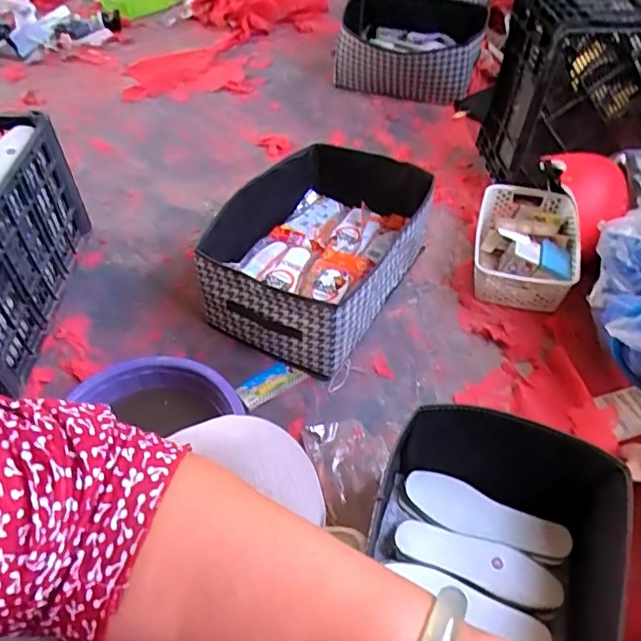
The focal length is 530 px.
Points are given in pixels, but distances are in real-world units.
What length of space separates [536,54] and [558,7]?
92 mm

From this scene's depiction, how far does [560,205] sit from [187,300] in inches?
32.81

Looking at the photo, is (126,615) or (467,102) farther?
(467,102)

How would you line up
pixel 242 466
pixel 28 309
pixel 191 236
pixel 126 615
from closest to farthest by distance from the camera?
pixel 126 615 < pixel 242 466 < pixel 28 309 < pixel 191 236

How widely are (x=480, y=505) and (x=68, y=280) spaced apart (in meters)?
0.932

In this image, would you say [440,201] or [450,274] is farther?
[440,201]

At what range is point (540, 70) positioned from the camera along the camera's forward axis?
3.426 feet

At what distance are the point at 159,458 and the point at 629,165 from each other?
3.732 ft

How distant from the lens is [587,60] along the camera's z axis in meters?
1.037

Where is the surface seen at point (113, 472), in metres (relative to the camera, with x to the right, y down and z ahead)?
(-0.104, 0.076, 0.268)

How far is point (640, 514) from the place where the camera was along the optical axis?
800mm

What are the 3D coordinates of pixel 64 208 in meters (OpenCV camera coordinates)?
(-0.571, -0.249, 1.189)

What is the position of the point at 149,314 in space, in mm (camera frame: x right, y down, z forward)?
(-364, -13, 1137)

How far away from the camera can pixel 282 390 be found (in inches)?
37.20

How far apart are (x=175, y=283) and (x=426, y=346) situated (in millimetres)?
536

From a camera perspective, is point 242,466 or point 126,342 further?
point 126,342

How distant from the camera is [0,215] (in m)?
0.955

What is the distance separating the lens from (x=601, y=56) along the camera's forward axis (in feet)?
3.391

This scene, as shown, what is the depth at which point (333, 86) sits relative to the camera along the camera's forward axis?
64.99 inches

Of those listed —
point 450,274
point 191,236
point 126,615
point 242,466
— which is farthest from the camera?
point 191,236

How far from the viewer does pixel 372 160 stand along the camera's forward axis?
1094mm

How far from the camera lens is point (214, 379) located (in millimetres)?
876

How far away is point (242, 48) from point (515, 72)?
1036 mm
